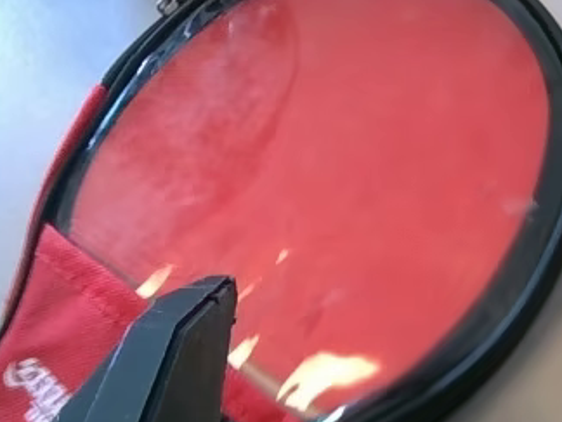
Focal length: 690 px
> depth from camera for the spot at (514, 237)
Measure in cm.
approximately 18.6 cm
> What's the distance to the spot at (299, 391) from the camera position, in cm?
approximately 18.7 cm
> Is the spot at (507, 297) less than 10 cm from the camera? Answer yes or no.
no
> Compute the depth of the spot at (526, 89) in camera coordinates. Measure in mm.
approximately 207 mm
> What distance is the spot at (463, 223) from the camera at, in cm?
approximately 19.3 cm
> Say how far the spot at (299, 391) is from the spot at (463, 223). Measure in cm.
approximately 6.7 cm
